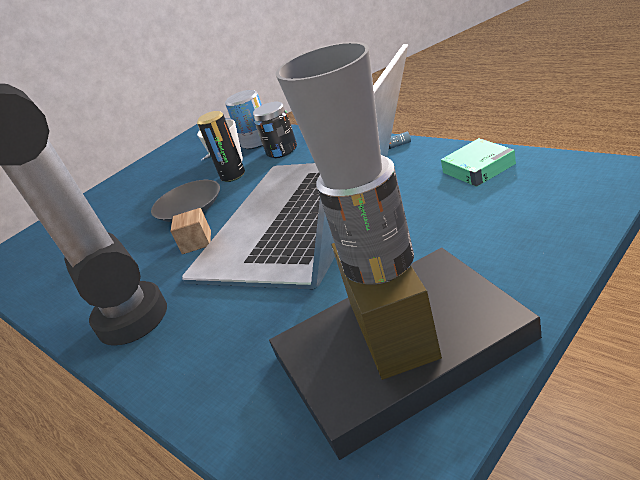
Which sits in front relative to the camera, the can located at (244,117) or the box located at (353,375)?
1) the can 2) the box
2

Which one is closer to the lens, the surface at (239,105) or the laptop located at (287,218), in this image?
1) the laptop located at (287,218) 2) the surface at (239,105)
1

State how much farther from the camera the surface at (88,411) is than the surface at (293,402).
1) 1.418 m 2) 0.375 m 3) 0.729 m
1

